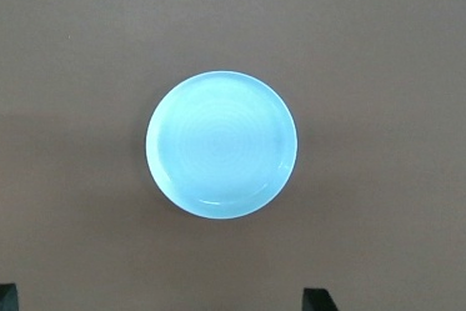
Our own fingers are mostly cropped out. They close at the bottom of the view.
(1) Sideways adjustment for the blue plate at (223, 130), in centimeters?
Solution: Relative to the jaws, the side-to-side position of the blue plate at (223, 130) is 4.8 cm right.
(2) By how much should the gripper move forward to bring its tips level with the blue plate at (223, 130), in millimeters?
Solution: Along where the gripper points, the separation between its tips and the blue plate at (223, 130) is 441 mm.
